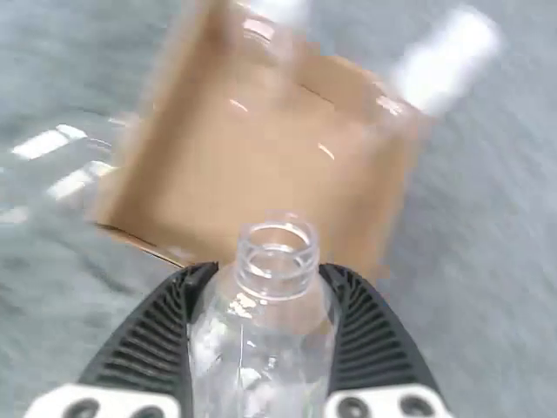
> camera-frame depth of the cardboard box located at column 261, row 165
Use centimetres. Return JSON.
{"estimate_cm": 28.7}
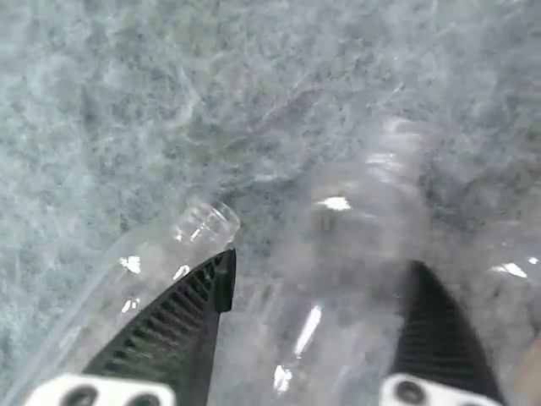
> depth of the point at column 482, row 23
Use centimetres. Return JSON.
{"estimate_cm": 12.9}
